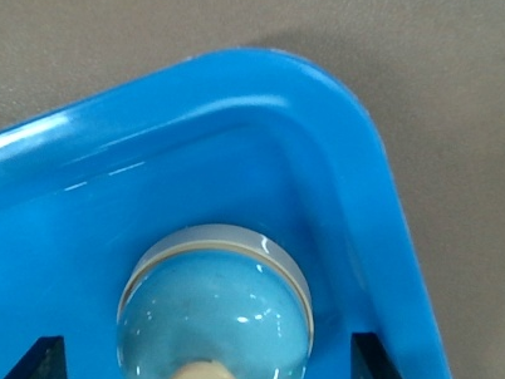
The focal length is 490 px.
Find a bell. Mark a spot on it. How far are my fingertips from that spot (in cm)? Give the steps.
Where the fingertips would meet: at (208, 343), depth ≈ 16.4 cm
Bell: at (214, 325), depth ≈ 13.2 cm
Ahead = object depth − fingertip depth = 13.2 − 16.4 = -3.2 cm
Right of the fingertips ≈ 0.4 cm
Down from the fingertips ≈ -1.6 cm
Distance = √(ahead² + right² + down²) = √((-3.2)² + 0.4² + (-1.6)²) = 3.6 cm
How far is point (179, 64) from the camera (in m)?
0.120
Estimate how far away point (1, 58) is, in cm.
15.4
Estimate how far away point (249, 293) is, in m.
0.136
